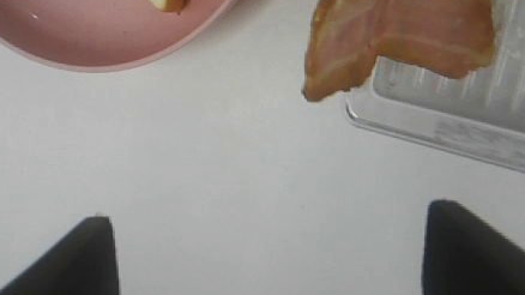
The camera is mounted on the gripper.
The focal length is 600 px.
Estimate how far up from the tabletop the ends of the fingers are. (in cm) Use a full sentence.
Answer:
The tool tip's height over the tabletop is 18.3 cm.
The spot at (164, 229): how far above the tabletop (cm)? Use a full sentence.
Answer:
Relative to the tabletop, the height of the spot at (164, 229) is 0.0 cm.
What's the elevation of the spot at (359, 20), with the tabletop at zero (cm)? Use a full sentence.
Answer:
The spot at (359, 20) is 7.2 cm above the tabletop.
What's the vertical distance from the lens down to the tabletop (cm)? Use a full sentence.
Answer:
The lens's height over the tabletop is 29.4 cm.
